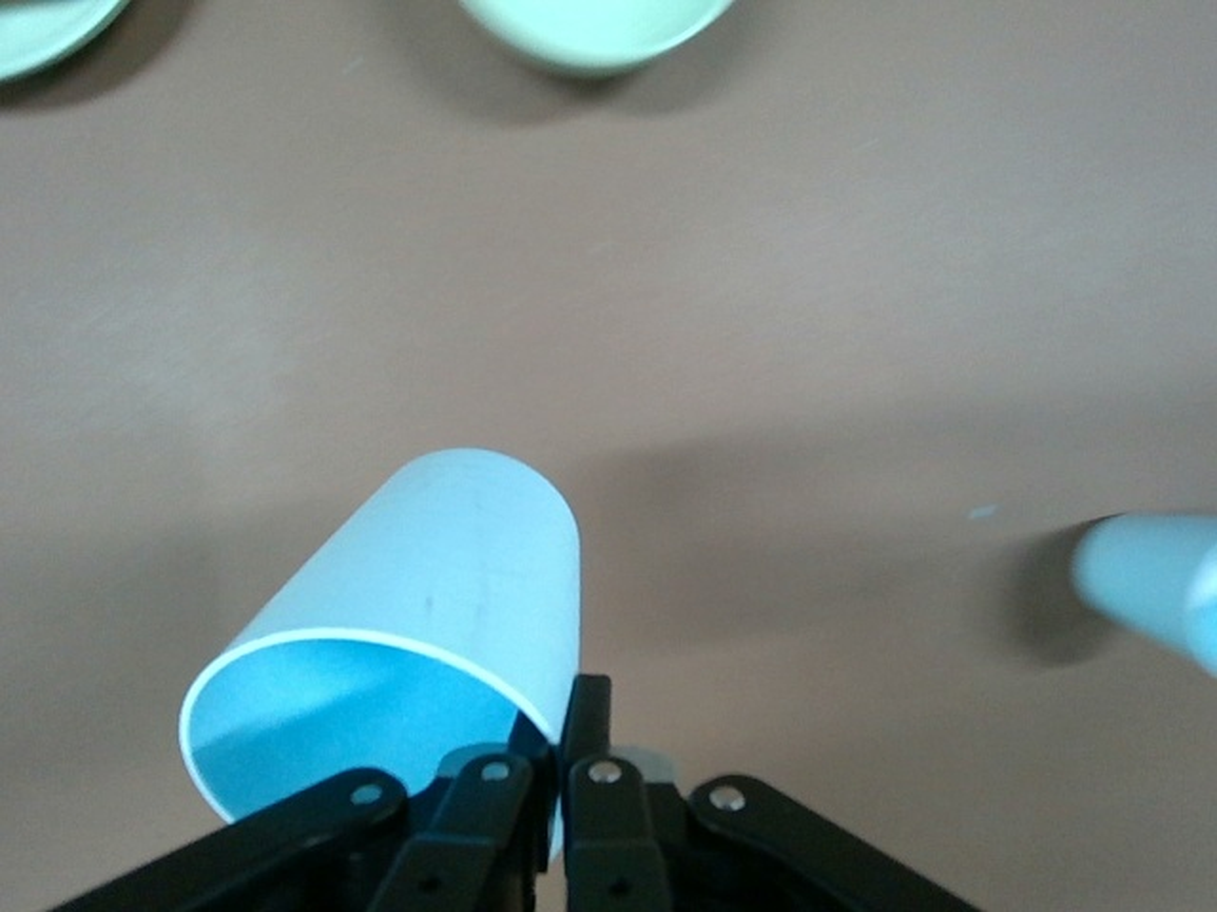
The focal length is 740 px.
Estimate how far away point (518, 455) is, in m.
0.355
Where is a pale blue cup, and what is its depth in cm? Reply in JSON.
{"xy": [409, 616], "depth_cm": 11.9}
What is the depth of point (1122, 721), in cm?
42.4
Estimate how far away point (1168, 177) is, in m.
0.389
